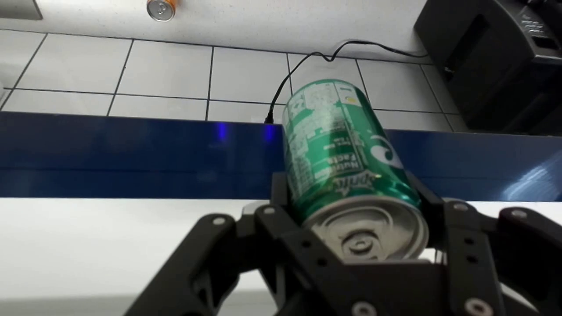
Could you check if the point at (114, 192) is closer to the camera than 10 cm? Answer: no
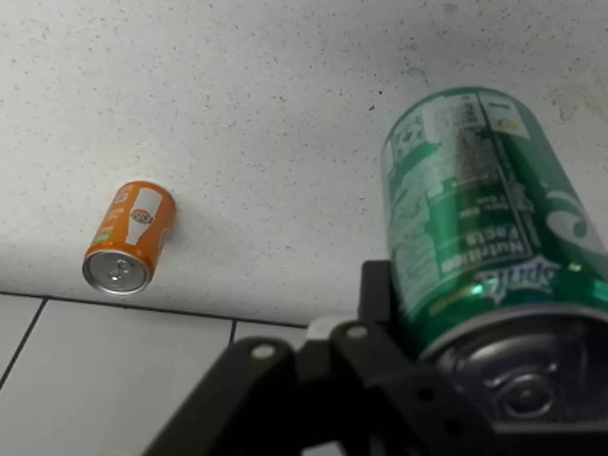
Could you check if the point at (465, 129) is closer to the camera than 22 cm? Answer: yes
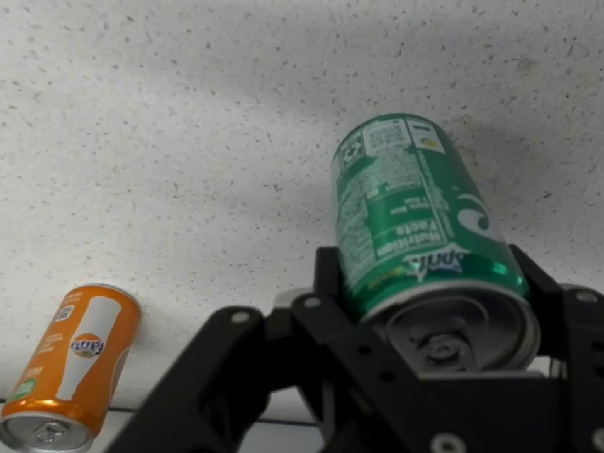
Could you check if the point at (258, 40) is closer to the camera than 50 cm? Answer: yes
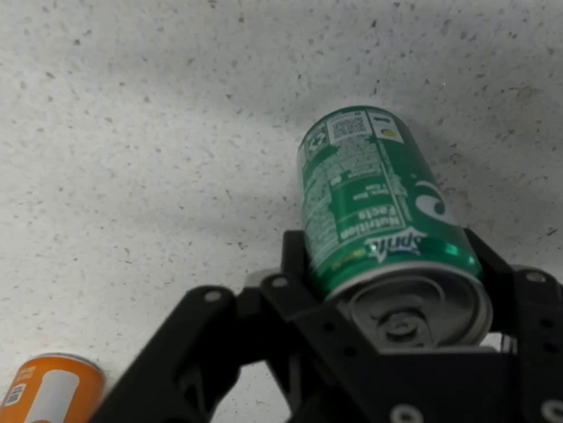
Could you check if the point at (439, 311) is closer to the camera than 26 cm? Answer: yes
